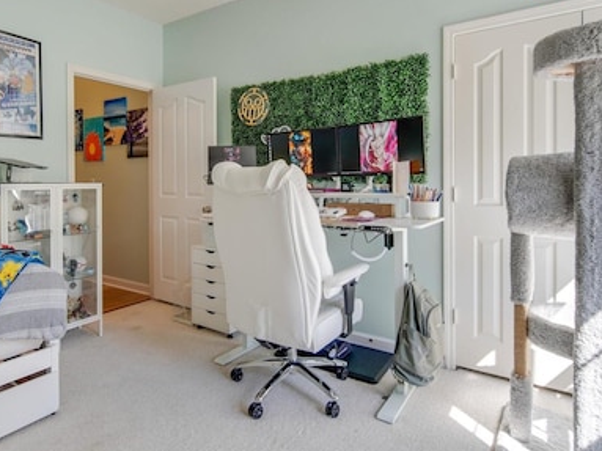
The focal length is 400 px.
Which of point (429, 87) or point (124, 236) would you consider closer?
point (429, 87)

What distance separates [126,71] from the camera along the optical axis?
347cm

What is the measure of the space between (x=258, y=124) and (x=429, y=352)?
210cm

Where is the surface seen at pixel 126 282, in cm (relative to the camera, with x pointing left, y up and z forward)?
(196, -61, 438)

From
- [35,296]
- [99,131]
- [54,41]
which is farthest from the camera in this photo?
[99,131]

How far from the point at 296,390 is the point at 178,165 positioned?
89.2 inches

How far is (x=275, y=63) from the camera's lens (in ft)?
10.4

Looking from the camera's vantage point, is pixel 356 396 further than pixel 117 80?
No

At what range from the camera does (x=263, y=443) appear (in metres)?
1.88

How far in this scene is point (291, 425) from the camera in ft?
6.65

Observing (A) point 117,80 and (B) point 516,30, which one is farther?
(A) point 117,80

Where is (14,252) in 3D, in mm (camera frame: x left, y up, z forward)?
(1481, -132, 1968)

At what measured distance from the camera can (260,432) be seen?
195 centimetres

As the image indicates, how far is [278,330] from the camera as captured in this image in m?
2.02

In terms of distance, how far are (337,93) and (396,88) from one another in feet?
1.44

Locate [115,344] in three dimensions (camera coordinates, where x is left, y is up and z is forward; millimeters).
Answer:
(1354, -848, 2889)

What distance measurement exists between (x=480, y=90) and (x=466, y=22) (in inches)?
16.6

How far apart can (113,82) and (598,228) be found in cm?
359

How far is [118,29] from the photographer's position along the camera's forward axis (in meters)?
3.36

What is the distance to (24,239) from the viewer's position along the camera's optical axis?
2.73 metres

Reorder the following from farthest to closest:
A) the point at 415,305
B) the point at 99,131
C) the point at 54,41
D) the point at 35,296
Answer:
the point at 99,131 → the point at 54,41 → the point at 415,305 → the point at 35,296

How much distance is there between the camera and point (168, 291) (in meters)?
3.81

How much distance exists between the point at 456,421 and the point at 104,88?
440 cm
